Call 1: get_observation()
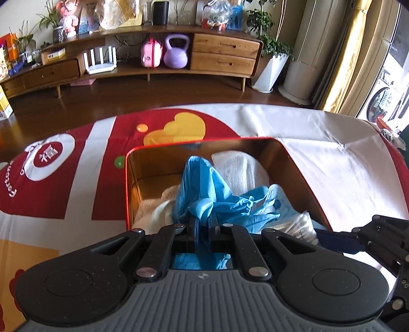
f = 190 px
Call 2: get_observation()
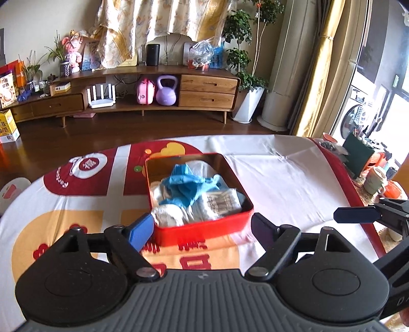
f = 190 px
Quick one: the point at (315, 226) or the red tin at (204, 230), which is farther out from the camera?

the point at (315, 226)

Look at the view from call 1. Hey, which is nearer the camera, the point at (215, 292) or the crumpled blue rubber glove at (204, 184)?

the point at (215, 292)

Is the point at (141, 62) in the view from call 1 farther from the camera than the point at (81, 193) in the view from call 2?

yes

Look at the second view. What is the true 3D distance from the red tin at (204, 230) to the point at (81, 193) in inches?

around 11.4 inches

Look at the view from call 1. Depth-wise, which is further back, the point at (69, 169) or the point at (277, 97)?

the point at (277, 97)

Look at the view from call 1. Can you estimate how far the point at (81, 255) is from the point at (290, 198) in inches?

around 8.4 inches

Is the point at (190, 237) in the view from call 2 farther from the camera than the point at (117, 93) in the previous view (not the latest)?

no

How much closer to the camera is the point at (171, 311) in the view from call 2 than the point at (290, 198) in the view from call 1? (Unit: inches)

6.6 inches

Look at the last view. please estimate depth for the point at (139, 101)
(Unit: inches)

around 59.2 inches

